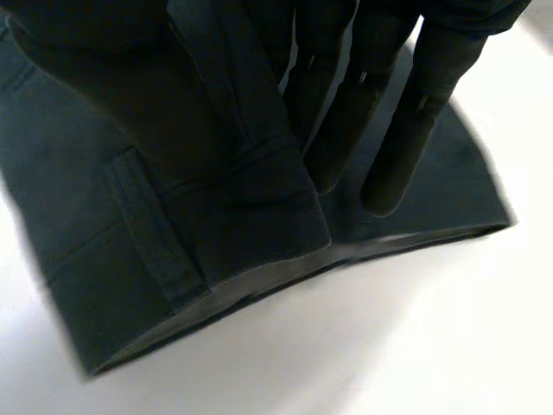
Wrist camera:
- What's the extra depth of pixel x=483, y=270 beyond pixel x=308, y=338?
(A) 5.5 cm
(B) 11.9 cm
(C) 2.6 cm
- (A)
- Tell me the distance from the camera to pixel x=347, y=340.
(A) 47.1 cm
(B) 12.2 cm
(C) 19.2 cm
(D) 30.1 cm
- (D)
- is pixel x=390, y=347 nearer to camera compared to pixel x=537, y=285
(A) No
(B) Yes
- (B)
- Work out how far pixel x=514, y=350 is from the camera's viewpoint.
(A) 33.0 cm
(B) 151.1 cm
(C) 70.6 cm
- (A)
- Can you tell how far pixel x=497, y=271 is from the camera?
(A) 66.4 cm
(B) 35.3 cm
- (B)
